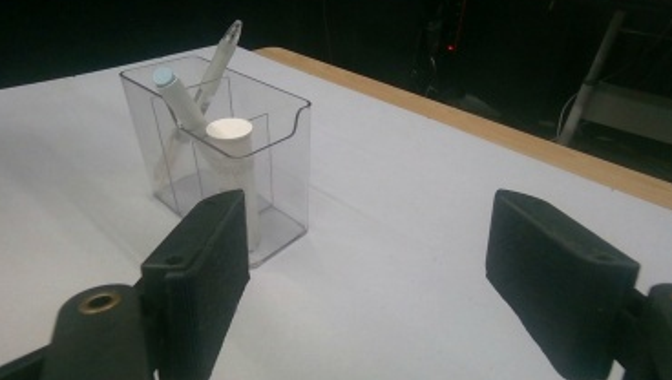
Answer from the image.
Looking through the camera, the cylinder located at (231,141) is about 8.9 inches away.
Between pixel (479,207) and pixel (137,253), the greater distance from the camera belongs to pixel (479,207).
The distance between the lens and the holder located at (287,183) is 9.9 inches.
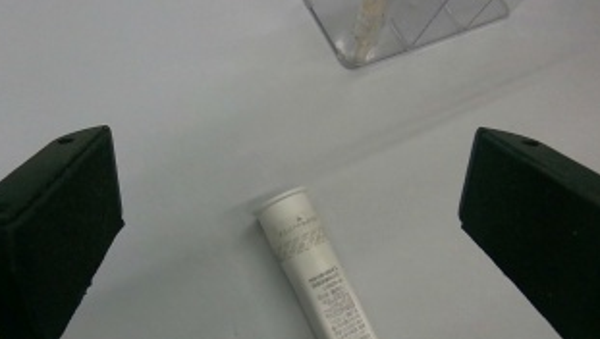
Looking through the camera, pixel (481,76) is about 10.2 inches away.
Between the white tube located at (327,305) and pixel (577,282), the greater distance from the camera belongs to the white tube located at (327,305).
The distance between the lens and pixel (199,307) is 7.0 inches.
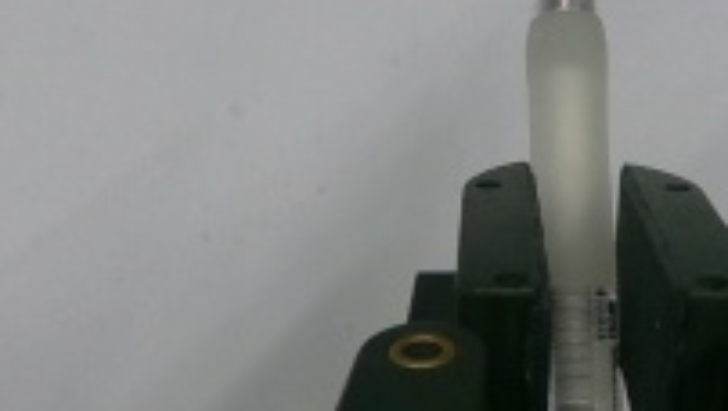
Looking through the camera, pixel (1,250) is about 7.2 inches away.
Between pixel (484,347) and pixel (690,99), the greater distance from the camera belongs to pixel (690,99).
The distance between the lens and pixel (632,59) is 7.5 inches.
